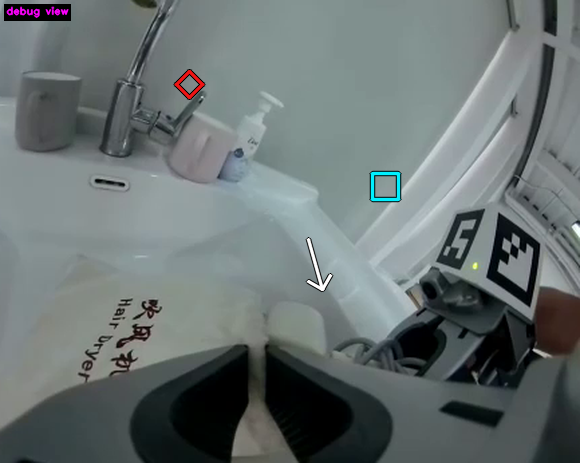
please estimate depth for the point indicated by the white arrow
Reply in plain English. About 322 millimetres from the camera.
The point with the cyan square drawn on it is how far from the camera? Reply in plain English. I'd estimate 1083 millimetres.
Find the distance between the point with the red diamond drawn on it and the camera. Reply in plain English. The point with the red diamond drawn on it sits about 362 millimetres away.
